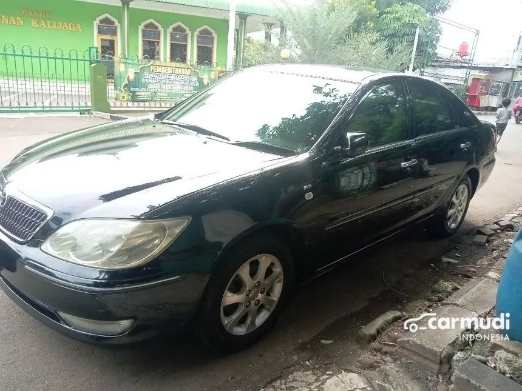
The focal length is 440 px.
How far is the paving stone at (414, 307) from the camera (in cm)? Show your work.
Endpoints: (401, 312), (426, 301)
Physical size ≈ 20.3 cm
Size in pixels = √((426 − 401)² + (312 − 301)²) = 27 px
Distance from the camera = focal length × physical size / size in pixels = 440 × 20.3 / 27 = 330.8 cm
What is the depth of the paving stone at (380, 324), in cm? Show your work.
Endpoints: (359, 339), (400, 311)
Physical size ≈ 33.5 cm
Size in pixels = √((400 − 359)² + (339 − 311)²) = 50 px
Distance from the camera = focal length × physical size / size in pixels = 440 × 33.5 / 50 = 294.8 cm
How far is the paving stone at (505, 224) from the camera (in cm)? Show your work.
Endpoints: (497, 223), (513, 224)
Physical size ≈ 18.8 cm
Size in pixels = √((513 − 497)² + (224 − 223)²) = 16 px
Distance from the camera = focal length × physical size / size in pixels = 440 × 18.8 / 16 = 517.0 cm
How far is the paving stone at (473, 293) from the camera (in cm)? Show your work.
Endpoints: (441, 303), (495, 303)
Physical size ≈ 36.4 cm
Size in pixels = 495 − 441 = 54 px
Distance from the camera = focal length × physical size / size in pixels = 440 × 36.4 / 54 = 296.6 cm
